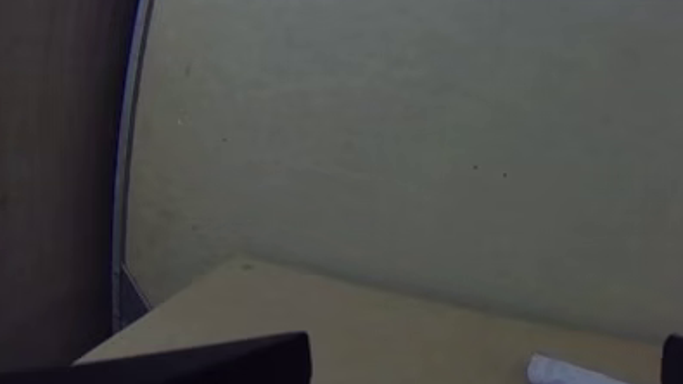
- Depth to the surface at (140, 54), please. Answer in a sentence.
- That's 0.613 m.
- Depth to the surface at (417, 30), please. Answer in a sentence.
- That's 0.546 m.
- Depth to the surface at (327, 142), please. Answer in a sentence.
- That's 0.586 m.
- Depth to the surface at (319, 14), please. Answer in a sentence.
- That's 0.565 m.
- Depth to the surface at (415, 113), please. Answer in a sentence.
- That's 0.560 m.
- Depth to the surface at (611, 376), please. Answer in a sentence.
- That's 0.429 m.
- If I'm looking through this camera, how far away is the surface at (42, 161)? Answer in a sentence.
- The camera is 0.567 m from the surface at (42, 161).
